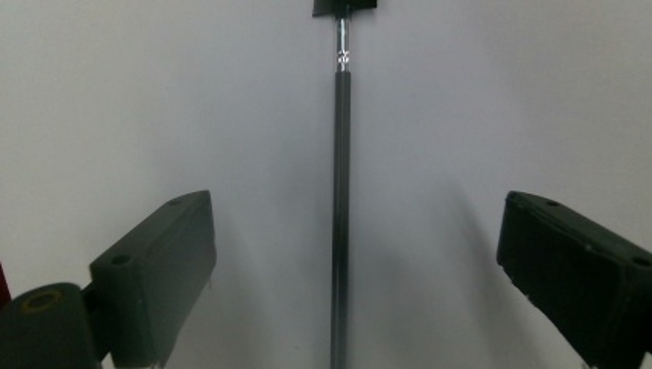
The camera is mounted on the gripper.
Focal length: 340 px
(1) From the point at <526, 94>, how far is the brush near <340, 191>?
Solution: Around 76 millimetres
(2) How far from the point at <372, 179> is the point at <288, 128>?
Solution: Around 38 millimetres
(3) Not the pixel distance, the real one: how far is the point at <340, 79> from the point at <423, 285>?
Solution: Around 81 millimetres
